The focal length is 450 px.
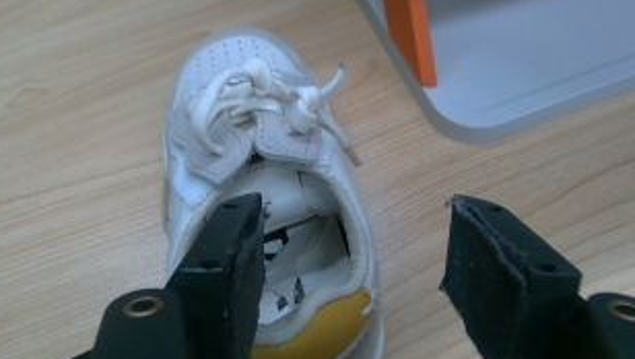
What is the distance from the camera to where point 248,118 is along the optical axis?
14.5 centimetres

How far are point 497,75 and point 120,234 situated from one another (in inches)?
7.33

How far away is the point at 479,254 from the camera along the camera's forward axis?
0.088 m

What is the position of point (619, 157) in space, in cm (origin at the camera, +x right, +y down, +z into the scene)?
(13.1, -0.9, 19.5)

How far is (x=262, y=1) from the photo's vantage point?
25.9cm

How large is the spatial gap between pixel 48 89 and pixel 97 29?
0.046 metres

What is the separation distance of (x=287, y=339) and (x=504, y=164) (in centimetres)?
13.5

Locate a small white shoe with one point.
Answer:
(275, 213)

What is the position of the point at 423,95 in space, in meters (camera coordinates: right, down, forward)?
(0.048, -0.038, 0.207)

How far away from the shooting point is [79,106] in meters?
0.233

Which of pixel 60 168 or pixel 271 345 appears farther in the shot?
pixel 60 168

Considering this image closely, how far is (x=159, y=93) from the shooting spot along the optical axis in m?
0.232

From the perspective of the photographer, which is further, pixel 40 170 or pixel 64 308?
pixel 40 170

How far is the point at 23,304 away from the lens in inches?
7.24

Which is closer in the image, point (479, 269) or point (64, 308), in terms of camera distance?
point (479, 269)

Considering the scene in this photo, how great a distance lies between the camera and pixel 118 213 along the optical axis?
201 mm

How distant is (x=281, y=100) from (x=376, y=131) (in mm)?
81

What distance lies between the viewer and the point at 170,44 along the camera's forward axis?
249 millimetres
